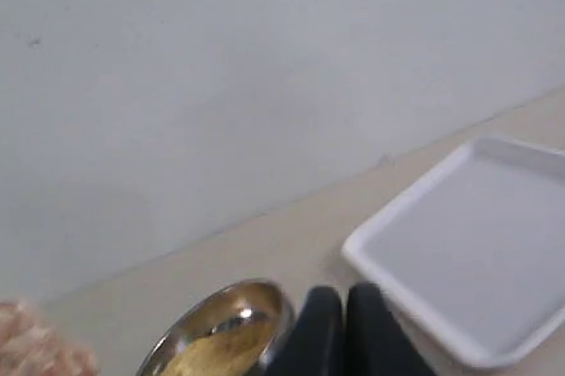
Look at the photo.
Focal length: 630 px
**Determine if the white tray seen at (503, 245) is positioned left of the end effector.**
No.

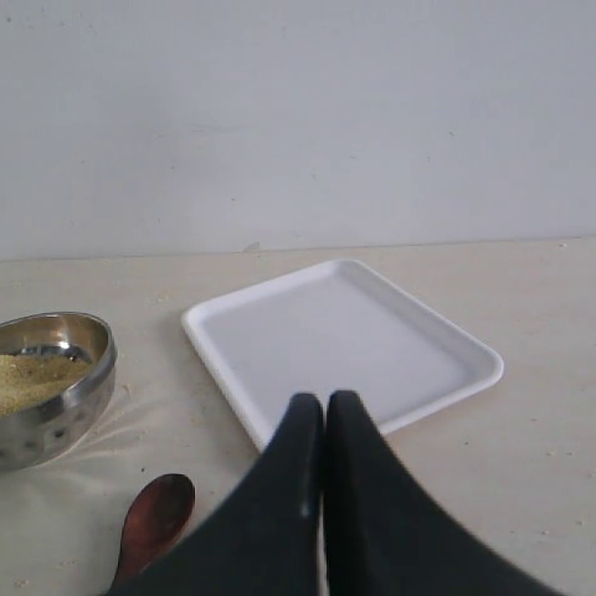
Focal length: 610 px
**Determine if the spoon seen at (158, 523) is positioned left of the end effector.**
Yes.

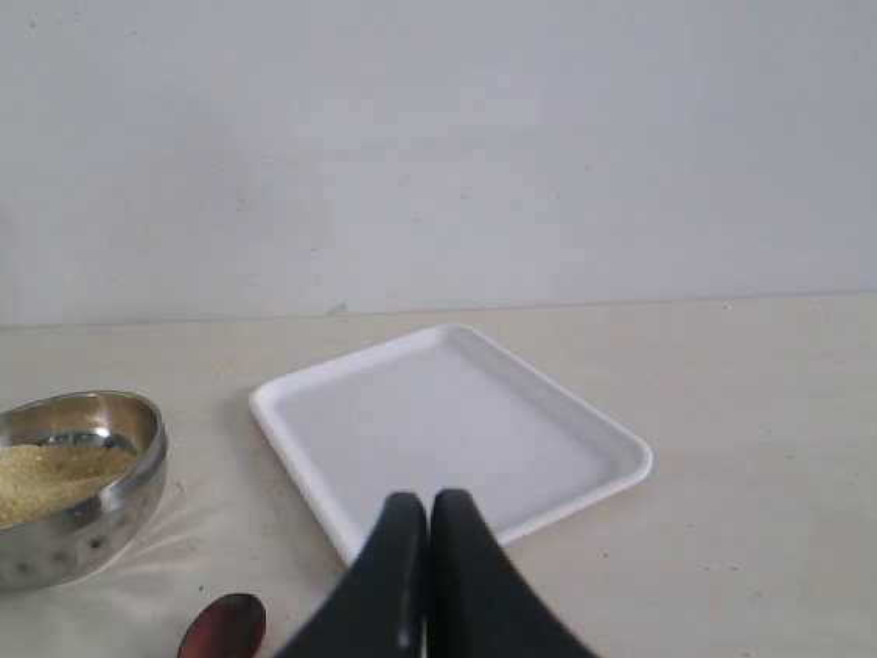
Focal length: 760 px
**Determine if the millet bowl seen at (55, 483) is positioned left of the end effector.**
Yes.

